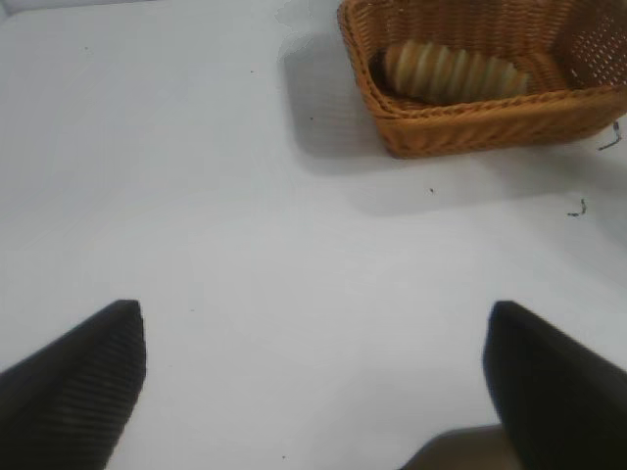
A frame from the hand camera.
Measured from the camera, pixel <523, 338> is 10.4 centimeters away.
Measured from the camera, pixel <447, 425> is 31.3 centimeters away.
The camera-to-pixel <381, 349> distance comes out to 34.3 centimeters.
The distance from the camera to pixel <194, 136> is 46.6 centimeters.
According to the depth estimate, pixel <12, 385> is 8.2 centimeters from the camera.
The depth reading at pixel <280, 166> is 44.3 centimeters.
